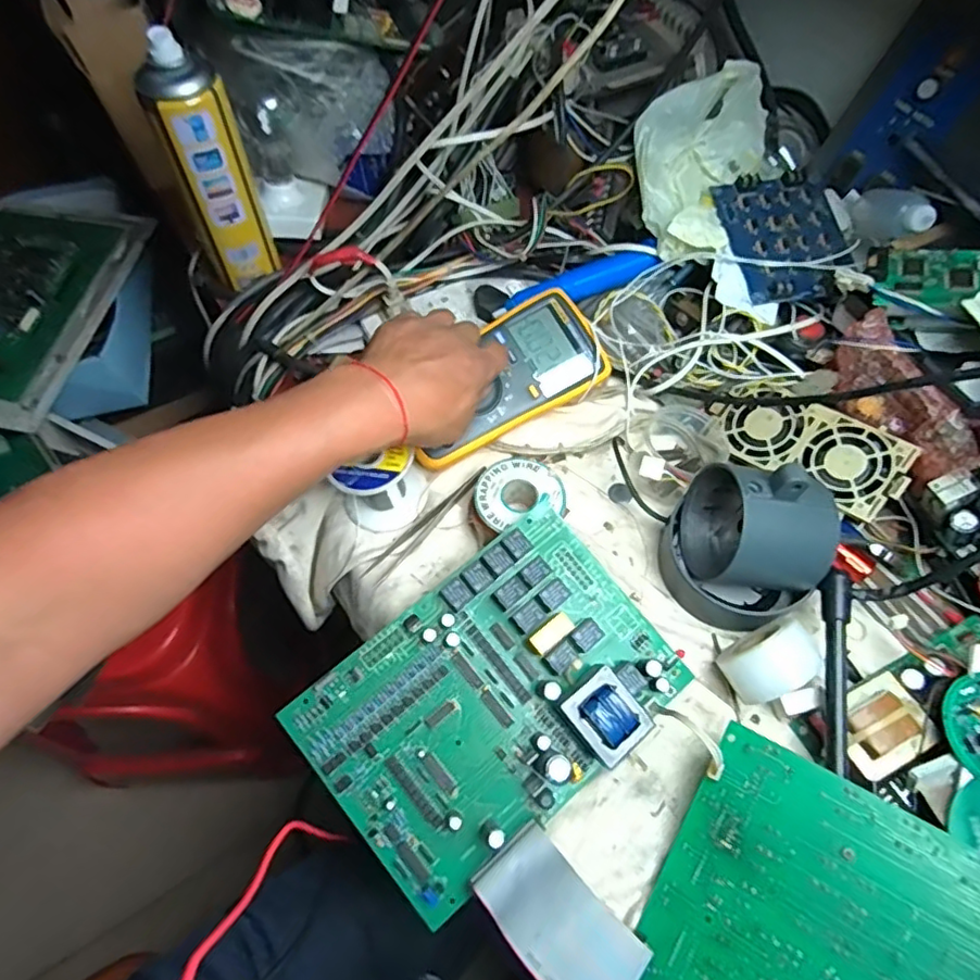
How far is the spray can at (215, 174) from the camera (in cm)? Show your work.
Edges: (153, 25), (259, 277)
Physical size ≈ 24.3 cm
Size in pixels = √((259 − 153)² + (277 − 25)²) = 273 px
Focal length ≈ 630 px
Depth = focal length × physical size / size in pixels = 630 × 24.3 / 273 = 56.1 cm
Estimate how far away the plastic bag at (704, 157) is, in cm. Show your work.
Edges: (725, 62), (724, 248)
Physical size ≈ 17.4 cm
Size in pixels = √((725 − 724)² + (248 − 62)²) = 186 px
Depth = focal length × physical size / size in pixels = 630 × 17.4 / 186 = 58.9 cm
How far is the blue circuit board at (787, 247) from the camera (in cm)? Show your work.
Edges: (759, 181), (802, 299)
Physical size ≈ 11.1 cm
Size in pixels = √((802 − 759)² + (299 − 181)²) = 126 px
Depth = focal length × physical size / size in pixels = 630 × 11.1 / 126 = 55.5 cm
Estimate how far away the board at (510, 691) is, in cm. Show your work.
Edges: (351, 825), (630, 601)
Physical size ≈ 23.5 cm
Size in pixels = √((630 − 351)² + (825 − 601)²) = 358 px
Depth = focal length × physical size / size in pixels = 630 × 23.5 / 358 = 41.4 cm
